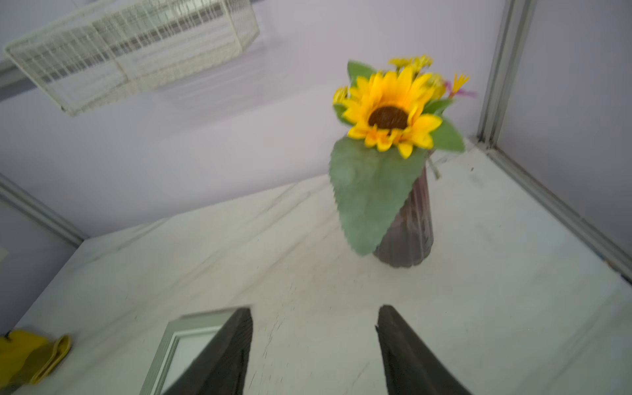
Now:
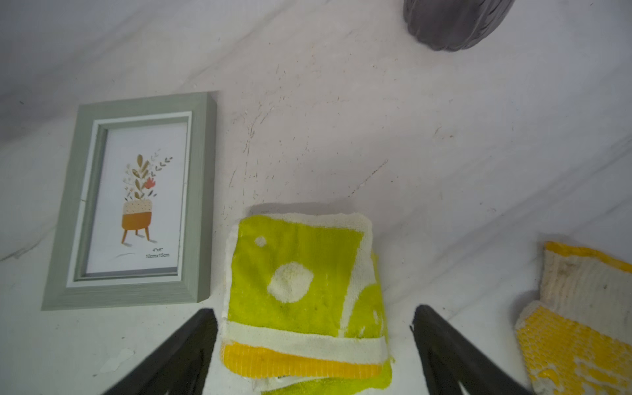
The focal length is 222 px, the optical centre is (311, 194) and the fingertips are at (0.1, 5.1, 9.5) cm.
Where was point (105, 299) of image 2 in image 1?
out of view
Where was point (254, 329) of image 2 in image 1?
out of view
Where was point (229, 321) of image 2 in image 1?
out of view
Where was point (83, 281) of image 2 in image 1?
out of view
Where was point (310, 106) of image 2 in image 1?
[311, 314]
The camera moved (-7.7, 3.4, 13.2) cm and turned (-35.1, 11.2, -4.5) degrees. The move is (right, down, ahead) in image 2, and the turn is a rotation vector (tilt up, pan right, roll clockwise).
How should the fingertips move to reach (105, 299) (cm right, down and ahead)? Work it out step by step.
In image 1: out of view, so can't triangulate
Depth by eye ~ 20.5 cm
Right of the camera ~ -19.1 cm
Down from the camera ~ 9.1 cm
Offset = (right, down, depth) - fingertips = (-19.1, 9.1, 20.5) - (0.1, 5.1, 9.5) = (-19.2, 4.0, 11.0) cm
Between the fingers? no
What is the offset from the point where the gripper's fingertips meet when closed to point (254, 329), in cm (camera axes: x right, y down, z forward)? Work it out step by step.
In image 1: out of view, so can't triangulate
Depth by eye ~ 18.4 cm
Right of the camera ~ -4.8 cm
Down from the camera ~ 10.4 cm
Offset = (right, down, depth) - fingertips = (-4.8, 10.4, 18.4) - (0.1, 5.1, 9.5) = (-4.9, 5.3, 8.9) cm
Between the fingers? no
